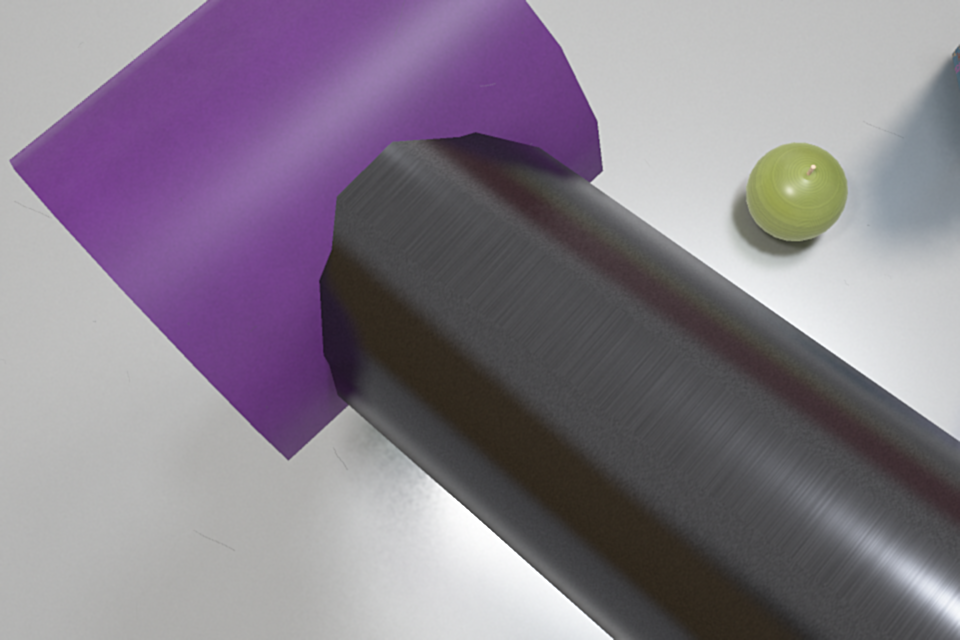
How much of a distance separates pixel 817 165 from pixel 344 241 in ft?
1.70

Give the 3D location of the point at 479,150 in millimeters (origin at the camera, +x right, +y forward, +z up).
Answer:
(0, 205, 31)

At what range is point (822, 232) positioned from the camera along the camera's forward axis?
677 millimetres

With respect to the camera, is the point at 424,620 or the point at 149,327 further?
the point at 149,327

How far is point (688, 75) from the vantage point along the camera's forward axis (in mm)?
738

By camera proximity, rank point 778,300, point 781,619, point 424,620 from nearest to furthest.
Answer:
point 781,619, point 424,620, point 778,300

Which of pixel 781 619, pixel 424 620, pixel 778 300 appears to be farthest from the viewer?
pixel 778 300

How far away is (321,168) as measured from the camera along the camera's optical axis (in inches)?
7.84

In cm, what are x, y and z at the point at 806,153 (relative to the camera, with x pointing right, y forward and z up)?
(19.6, 66.3, 10.0)

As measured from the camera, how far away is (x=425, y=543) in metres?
0.66

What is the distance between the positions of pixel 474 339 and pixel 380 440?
494mm

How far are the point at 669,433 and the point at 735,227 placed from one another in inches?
21.87

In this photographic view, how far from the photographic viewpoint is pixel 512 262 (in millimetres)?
190

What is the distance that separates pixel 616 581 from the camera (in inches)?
7.09

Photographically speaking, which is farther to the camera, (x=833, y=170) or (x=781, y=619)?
(x=833, y=170)

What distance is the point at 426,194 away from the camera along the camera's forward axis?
0.647 ft

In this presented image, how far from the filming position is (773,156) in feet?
2.20

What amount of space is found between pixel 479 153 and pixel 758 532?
0.08m

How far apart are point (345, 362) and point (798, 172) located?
0.51 m

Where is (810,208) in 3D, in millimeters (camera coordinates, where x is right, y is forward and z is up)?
(197, 657, 66)

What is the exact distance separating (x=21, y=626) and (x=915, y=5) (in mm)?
696

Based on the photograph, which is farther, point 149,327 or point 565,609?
point 149,327

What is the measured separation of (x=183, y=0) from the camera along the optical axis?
2.490 ft
